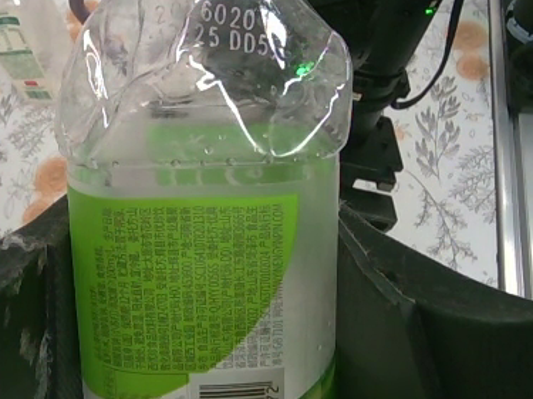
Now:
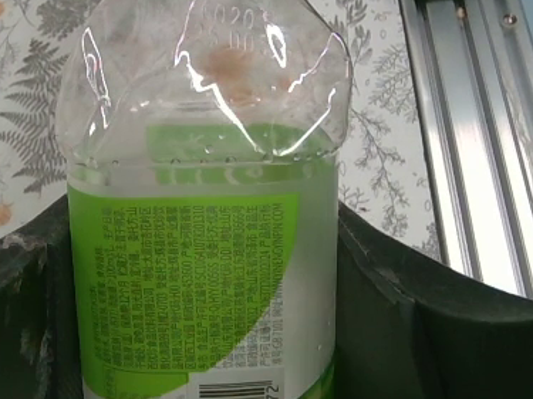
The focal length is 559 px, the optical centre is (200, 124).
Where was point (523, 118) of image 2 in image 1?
out of view
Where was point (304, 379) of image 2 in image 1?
moved
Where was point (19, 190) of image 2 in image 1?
hidden
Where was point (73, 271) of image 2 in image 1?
on the gripper
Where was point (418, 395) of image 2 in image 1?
on the gripper
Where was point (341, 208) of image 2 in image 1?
on the gripper
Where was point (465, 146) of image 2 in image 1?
out of view
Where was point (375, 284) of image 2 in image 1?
on the gripper
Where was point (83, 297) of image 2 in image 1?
on the gripper
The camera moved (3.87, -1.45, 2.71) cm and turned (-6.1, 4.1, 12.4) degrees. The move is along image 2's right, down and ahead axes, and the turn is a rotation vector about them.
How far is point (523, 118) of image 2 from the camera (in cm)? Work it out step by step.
In image 1: out of view, so can't triangulate
Depth by eye ~ 39.9 cm
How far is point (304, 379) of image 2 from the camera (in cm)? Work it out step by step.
In image 1: it moved, so can't triangulate
Depth by eye ~ 10.1 cm
